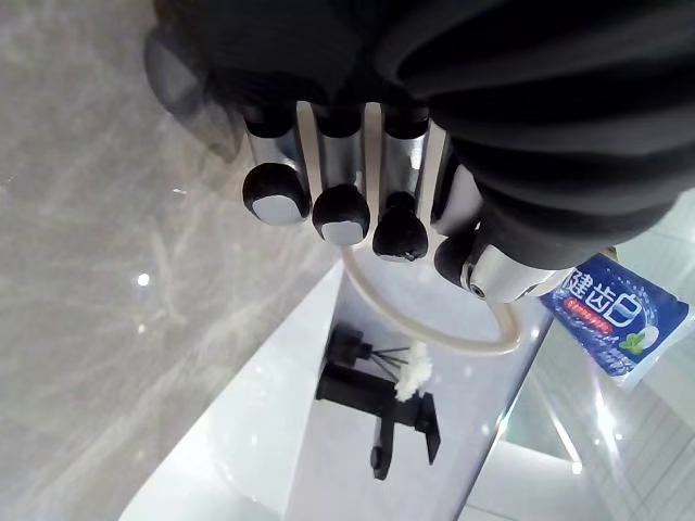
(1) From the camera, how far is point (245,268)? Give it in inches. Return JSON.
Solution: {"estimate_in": 4.3}
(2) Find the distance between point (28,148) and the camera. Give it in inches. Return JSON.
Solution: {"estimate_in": 1.8}
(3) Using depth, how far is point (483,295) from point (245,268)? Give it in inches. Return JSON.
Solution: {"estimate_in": 2.9}
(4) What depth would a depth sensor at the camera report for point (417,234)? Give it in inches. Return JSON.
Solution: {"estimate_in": 4.0}
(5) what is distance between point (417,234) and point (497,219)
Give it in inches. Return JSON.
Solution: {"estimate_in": 1.5}
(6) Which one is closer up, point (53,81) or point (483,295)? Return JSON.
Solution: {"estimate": "point (53,81)"}
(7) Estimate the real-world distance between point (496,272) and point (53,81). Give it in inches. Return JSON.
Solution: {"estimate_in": 3.5}
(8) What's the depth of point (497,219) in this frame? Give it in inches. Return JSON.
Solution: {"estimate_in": 2.5}
